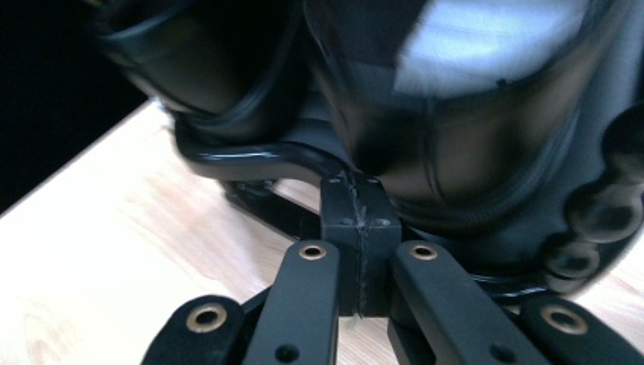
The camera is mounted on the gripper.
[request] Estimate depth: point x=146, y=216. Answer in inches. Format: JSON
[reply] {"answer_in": 13.5}
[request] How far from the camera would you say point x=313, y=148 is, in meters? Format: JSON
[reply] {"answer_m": 0.191}
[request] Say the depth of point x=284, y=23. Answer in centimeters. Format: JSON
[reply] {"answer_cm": 17.1}
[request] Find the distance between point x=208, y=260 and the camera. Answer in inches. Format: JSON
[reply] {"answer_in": 11.5}
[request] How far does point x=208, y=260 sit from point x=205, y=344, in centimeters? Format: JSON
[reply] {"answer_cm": 26.1}
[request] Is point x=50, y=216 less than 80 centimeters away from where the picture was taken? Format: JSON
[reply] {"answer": true}
